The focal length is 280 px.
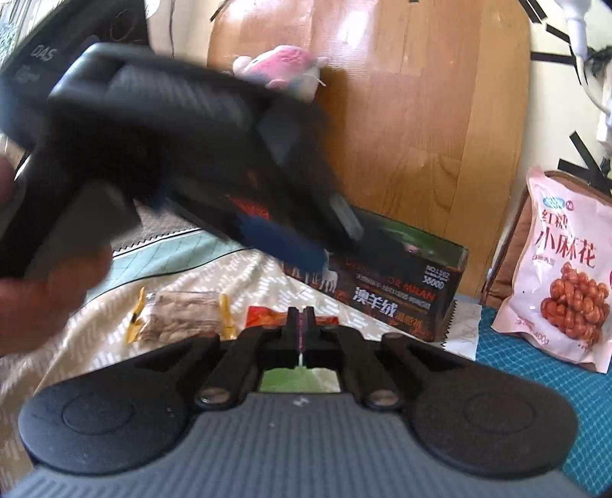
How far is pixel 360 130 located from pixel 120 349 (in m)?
0.459

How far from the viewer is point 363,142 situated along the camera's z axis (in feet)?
1.493

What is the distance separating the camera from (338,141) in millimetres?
483

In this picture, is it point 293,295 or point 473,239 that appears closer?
point 293,295

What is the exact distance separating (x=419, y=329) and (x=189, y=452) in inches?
10.78

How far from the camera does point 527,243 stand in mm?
290

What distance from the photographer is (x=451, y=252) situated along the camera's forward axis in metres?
0.323

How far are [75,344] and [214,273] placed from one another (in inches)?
7.08

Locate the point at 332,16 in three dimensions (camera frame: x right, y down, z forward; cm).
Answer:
(6.6, -43.8, 41.4)

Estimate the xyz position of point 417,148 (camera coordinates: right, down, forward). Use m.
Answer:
(0.185, -0.153, 0.401)

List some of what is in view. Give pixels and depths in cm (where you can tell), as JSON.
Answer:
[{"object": "cream patterned cloth", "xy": [184, 284], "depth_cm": 29.2}, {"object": "teal quilted mat", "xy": [536, 368]}, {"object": "pale green plastic snack packet", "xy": [300, 379]}, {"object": "flat red foil packet", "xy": [264, 317], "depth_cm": 26.2}, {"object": "tall wooden board", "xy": [421, 115], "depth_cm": 38.0}, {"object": "pink plush toy", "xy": [283, 69], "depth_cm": 38.2}]

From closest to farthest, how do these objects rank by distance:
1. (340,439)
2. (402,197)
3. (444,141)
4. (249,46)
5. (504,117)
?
(340,439)
(504,117)
(444,141)
(402,197)
(249,46)

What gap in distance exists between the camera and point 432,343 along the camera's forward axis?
26.0 cm

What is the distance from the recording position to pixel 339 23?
41.1 centimetres

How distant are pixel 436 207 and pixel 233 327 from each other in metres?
0.353

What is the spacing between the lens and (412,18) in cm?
33.5

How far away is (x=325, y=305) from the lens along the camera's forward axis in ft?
0.981
